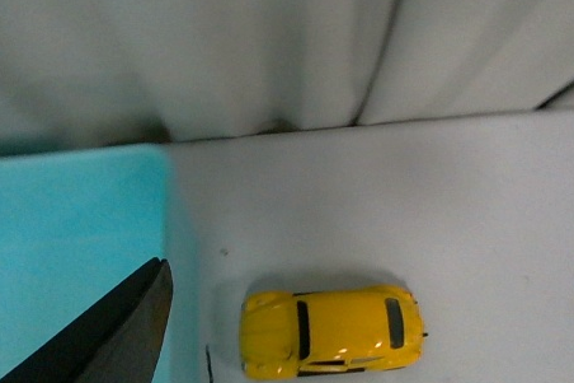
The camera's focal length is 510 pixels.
Q: To keep the part of the teal box near x=31, y=261 in view, which half of the photo should you cover, the right or left?
A: Right.
Q: If I pad the canvas so the teal box near x=31, y=261 ends up centred, which side needs the extra padding, right or left?
A: Left.
